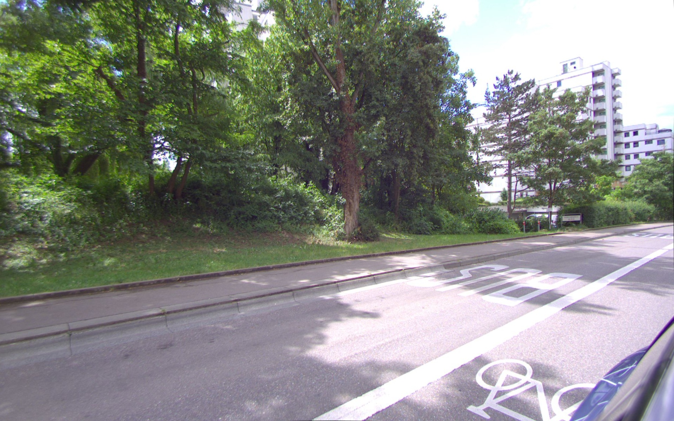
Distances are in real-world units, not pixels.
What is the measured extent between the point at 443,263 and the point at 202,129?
8875 millimetres

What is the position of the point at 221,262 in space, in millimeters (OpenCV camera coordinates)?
(-2521, 1235, 7924)

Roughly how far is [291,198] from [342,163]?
306cm

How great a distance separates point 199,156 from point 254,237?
3265mm

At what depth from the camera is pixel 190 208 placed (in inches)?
533

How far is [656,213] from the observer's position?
3600cm

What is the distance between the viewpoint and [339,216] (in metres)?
15.3

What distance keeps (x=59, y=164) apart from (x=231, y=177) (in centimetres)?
1154

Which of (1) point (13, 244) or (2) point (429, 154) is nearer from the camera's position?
(1) point (13, 244)

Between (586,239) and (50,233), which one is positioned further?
(586,239)

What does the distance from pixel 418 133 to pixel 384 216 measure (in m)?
4.68

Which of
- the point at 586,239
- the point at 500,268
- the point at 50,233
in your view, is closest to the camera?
the point at 500,268

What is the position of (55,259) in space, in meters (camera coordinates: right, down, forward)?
(-6.83, 1.27, 8.59)

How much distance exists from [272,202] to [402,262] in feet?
25.7

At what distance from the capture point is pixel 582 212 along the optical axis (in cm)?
2552

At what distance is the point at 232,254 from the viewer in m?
9.41

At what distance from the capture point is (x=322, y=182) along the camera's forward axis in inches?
1020

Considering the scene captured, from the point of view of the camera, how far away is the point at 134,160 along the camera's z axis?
9.13 meters

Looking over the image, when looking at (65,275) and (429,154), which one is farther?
(429,154)

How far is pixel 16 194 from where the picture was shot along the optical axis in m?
11.6

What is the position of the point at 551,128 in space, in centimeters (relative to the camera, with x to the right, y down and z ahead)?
(1393, -475, 2217)

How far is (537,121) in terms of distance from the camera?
2310 centimetres

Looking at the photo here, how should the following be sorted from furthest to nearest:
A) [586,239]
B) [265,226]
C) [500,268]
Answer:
1. [586,239]
2. [265,226]
3. [500,268]
